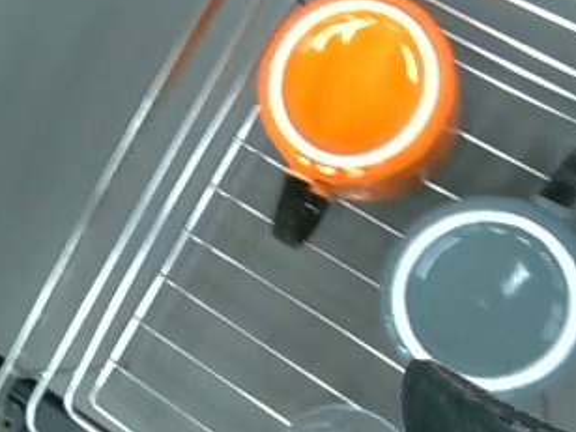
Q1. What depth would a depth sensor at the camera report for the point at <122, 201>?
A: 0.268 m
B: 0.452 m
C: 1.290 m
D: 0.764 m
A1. B

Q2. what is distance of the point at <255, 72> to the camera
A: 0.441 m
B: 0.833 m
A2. A

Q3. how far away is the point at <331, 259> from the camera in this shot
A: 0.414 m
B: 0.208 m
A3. A

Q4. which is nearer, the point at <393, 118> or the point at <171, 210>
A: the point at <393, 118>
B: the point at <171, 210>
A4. A

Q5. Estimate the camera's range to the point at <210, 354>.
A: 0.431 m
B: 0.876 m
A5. A

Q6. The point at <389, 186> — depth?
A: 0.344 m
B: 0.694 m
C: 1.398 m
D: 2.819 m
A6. A

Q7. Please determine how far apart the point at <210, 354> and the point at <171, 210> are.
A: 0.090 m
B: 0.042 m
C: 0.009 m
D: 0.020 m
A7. A

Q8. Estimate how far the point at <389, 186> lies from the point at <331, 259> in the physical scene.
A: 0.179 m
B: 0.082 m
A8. B

